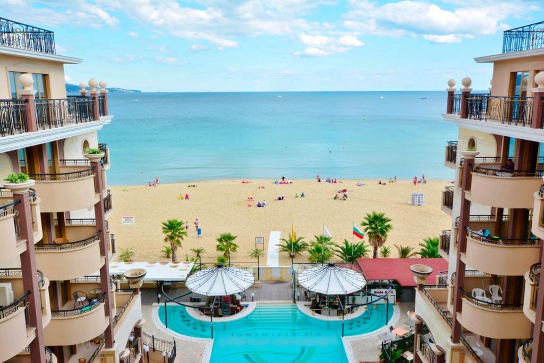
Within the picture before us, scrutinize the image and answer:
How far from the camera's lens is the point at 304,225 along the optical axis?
44.5 m

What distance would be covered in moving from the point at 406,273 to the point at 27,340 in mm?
23200

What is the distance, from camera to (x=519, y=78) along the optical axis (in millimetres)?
16219

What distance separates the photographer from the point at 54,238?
56.4ft

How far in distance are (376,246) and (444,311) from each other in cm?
1567

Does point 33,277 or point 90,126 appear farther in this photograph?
point 90,126

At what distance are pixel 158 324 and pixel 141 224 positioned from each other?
20818mm

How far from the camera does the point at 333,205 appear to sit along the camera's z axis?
52594 millimetres

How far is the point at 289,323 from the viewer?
26953mm

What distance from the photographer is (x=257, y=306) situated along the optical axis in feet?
94.7

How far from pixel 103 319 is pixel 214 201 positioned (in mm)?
39969

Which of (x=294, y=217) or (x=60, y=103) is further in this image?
(x=294, y=217)

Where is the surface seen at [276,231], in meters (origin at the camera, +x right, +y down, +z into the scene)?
(0.42, 4.69, 41.66)

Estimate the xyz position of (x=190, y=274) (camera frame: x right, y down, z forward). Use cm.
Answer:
(-558, 637, 3070)

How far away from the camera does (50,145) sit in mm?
16828

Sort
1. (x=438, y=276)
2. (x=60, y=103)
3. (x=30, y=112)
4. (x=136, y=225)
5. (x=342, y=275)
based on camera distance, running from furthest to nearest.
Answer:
(x=136, y=225)
(x=342, y=275)
(x=438, y=276)
(x=60, y=103)
(x=30, y=112)

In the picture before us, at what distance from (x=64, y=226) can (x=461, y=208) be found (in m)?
15.0

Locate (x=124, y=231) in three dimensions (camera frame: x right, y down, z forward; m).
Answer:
(-14.29, 4.82, 43.31)

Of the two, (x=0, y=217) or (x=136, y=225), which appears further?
(x=136, y=225)

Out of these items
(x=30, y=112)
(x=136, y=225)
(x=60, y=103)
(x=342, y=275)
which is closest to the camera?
(x=30, y=112)

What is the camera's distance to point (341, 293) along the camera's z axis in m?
24.8

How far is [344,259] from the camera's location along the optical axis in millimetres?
33156

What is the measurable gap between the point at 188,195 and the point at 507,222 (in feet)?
152
